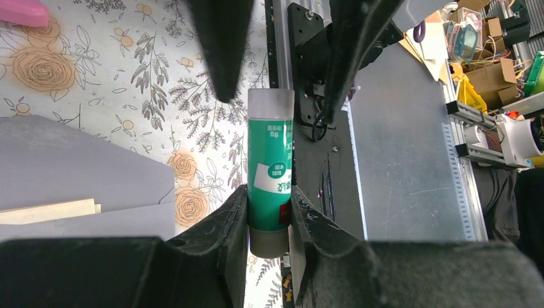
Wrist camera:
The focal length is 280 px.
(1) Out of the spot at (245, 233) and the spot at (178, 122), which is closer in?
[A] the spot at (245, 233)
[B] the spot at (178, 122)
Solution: A
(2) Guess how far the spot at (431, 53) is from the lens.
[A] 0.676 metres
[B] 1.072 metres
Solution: A
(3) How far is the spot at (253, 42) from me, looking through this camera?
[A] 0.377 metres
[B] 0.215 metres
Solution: A
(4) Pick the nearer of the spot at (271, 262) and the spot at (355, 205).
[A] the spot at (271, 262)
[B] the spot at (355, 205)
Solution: A
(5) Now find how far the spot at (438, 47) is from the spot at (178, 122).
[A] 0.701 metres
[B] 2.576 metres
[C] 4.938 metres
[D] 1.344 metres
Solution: A
